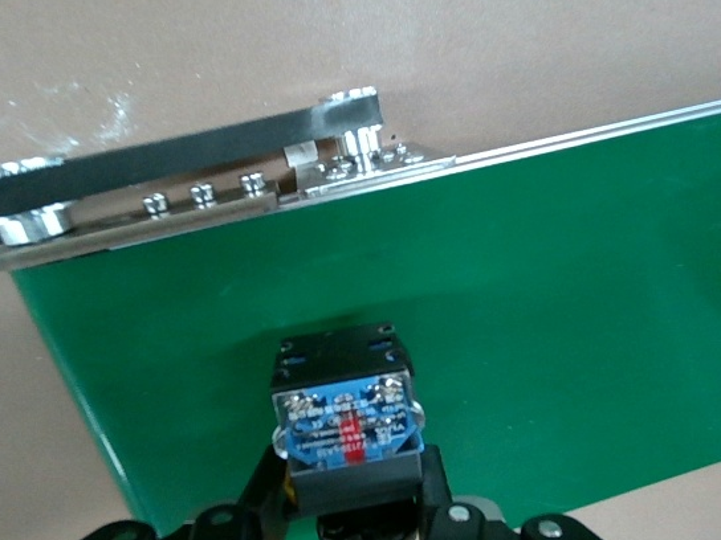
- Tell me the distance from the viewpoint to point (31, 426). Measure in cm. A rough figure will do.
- 23 centimeters
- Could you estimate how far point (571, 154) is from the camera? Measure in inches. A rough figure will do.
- 6 inches
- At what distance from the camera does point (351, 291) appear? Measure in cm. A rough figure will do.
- 16 centimeters
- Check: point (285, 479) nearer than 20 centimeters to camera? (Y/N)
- Y
